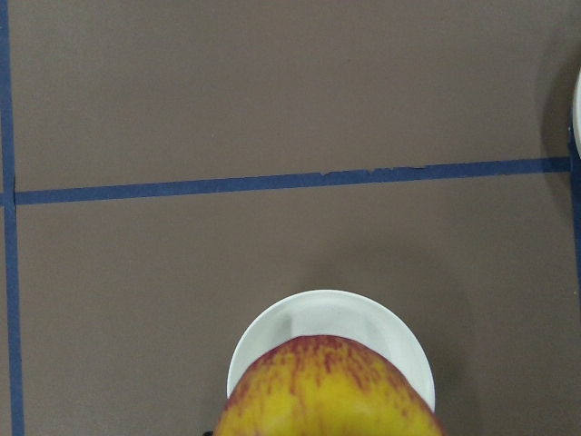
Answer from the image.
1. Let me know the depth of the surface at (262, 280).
~29.5 centimeters
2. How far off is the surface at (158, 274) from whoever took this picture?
~30.2 centimeters
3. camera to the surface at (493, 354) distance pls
~27.9 centimeters
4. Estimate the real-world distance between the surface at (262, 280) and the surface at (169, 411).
~11.5 centimeters
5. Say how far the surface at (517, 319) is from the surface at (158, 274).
~24.8 centimeters
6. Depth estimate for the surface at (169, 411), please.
~29.9 centimeters
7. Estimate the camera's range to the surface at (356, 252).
~28.9 centimeters
